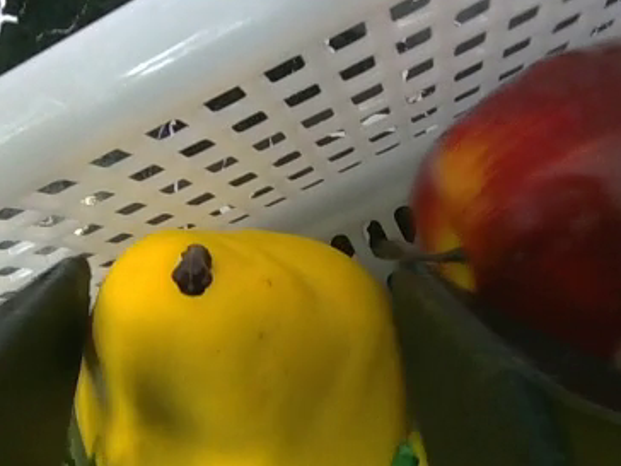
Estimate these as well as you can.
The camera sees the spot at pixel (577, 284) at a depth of 112 mm.
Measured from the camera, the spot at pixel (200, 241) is 125 mm away.
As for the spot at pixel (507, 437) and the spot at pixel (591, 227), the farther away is the spot at pixel (591, 227).
